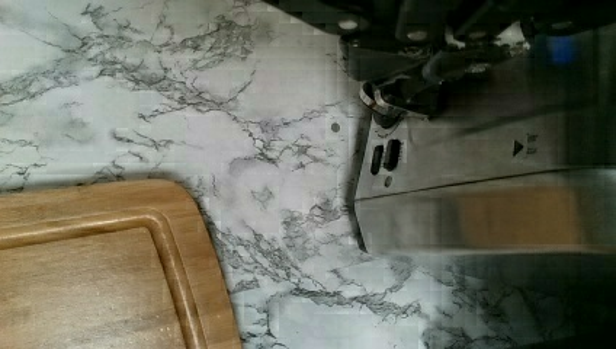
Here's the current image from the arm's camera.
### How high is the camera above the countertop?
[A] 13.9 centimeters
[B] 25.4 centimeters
[B]

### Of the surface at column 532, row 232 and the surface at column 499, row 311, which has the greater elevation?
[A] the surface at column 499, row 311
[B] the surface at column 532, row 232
[B]

